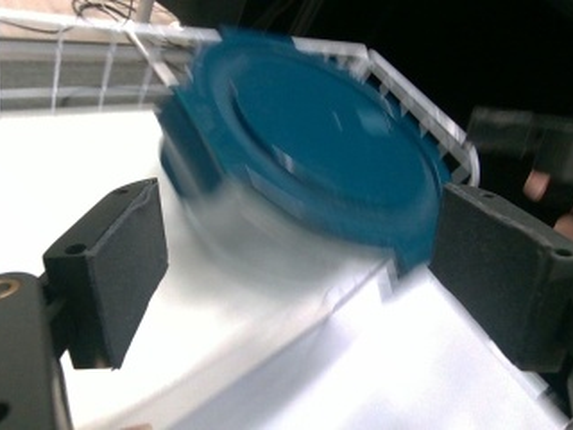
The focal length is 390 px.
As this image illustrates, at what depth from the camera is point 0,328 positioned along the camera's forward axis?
0.193 ft

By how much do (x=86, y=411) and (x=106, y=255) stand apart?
27.7 cm

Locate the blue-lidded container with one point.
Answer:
[316,153]

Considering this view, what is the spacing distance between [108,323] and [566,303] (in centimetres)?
8.9

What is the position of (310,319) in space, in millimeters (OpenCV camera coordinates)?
(27, 117, 435)

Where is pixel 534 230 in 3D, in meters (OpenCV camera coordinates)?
(0.051, 0.003, 0.081)

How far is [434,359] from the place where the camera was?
0.506 m

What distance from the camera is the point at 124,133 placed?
48.9 cm

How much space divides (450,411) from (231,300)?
0.976 ft

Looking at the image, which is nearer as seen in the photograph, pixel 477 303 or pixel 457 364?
pixel 477 303

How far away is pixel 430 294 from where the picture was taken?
58.7cm

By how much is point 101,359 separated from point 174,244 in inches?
13.65

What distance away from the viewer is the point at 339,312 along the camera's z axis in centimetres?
48.0

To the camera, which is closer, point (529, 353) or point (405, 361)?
point (529, 353)

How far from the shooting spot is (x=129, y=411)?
0.977 ft

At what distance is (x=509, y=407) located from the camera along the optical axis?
51.4 cm

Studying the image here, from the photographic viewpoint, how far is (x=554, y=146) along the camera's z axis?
186 mm

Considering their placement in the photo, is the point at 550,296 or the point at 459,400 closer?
the point at 550,296
